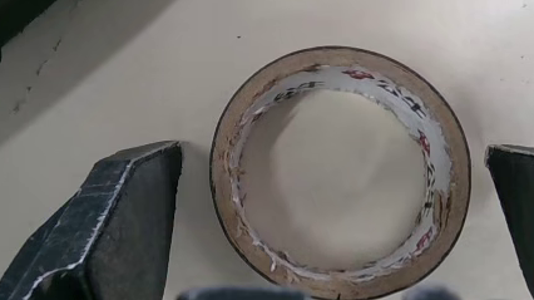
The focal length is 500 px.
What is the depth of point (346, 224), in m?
0.111
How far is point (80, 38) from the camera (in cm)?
11.7
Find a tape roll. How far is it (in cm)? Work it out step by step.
Pixel: (369, 74)
Edges: (211, 173), (469, 173)
Size in the image = 469 - 211 = 258 px
Physical size ≈ 5.3 cm
Distance from the camera = focal length * physical size / size in the image = 500 * 5.3 / 258 = 10.3 cm
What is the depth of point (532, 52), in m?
0.112
